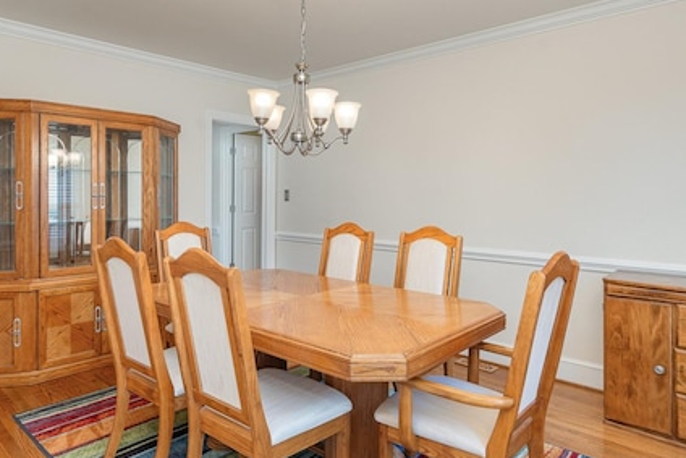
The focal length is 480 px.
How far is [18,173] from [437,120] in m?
3.00

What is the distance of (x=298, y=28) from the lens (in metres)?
3.35

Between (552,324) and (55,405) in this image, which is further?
(55,405)

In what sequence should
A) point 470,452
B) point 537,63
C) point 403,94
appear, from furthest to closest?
point 403,94
point 537,63
point 470,452

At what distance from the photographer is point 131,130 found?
3450 mm

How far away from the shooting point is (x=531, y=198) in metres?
3.44

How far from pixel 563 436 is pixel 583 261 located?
112cm

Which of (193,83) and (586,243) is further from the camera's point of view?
(193,83)

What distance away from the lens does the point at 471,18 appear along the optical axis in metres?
3.23

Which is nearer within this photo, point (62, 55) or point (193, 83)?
point (62, 55)

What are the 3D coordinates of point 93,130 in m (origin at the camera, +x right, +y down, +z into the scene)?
(-1.75, -0.69, 3.25)

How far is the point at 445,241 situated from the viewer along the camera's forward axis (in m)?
2.82

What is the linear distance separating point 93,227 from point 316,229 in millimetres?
2061

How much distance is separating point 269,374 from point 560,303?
3.84 ft

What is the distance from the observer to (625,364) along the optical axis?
270cm

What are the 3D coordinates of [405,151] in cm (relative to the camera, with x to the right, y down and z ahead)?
(51, -65, 405)

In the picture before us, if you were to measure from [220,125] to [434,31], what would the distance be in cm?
283

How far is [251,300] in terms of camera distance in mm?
2246

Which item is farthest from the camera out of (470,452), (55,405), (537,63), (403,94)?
(403,94)

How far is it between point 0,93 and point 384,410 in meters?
3.25

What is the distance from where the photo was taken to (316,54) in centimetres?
398

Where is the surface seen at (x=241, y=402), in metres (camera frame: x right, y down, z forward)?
(-0.33, 0.56, 1.57)

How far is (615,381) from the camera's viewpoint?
8.99 feet
